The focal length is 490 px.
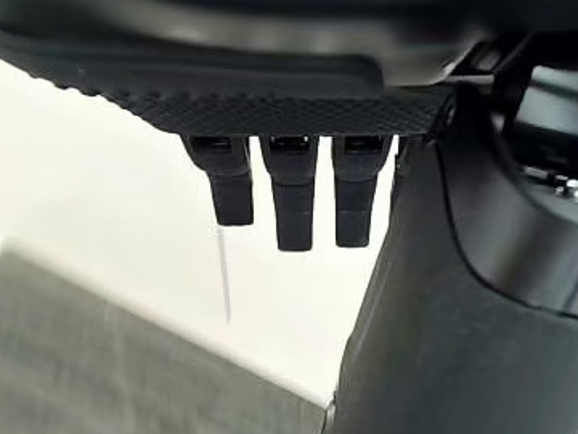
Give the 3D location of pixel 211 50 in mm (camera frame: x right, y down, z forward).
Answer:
(-9, -19, 58)

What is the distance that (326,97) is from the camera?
0.223 feet

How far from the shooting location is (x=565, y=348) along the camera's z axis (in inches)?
2.28

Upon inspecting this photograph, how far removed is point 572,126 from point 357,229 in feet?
0.417

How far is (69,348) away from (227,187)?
57.6 centimetres

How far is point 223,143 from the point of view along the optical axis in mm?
129

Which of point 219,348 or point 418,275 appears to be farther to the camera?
point 219,348

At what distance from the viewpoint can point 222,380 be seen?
0.618m

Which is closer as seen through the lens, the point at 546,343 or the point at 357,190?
the point at 546,343

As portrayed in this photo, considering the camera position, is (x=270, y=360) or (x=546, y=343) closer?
(x=546, y=343)

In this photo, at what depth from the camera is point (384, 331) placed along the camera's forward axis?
0.070m

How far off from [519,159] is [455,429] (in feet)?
0.130

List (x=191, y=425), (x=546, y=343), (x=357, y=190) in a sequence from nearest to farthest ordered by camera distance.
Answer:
(x=546, y=343)
(x=357, y=190)
(x=191, y=425)

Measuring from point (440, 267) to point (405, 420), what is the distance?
0.027m

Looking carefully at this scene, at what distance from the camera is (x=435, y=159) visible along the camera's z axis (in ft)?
0.192

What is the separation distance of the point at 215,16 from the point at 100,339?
66.4cm

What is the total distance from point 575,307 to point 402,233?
0.075 ft

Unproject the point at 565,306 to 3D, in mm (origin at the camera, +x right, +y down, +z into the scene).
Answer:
(33, 11, 55)

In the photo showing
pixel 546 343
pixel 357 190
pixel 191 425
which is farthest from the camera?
pixel 191 425

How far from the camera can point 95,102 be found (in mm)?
439

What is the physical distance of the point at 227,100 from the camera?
0.258 ft

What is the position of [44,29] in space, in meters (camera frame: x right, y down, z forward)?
(-0.027, -0.021, 0.058)

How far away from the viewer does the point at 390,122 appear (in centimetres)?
7.8
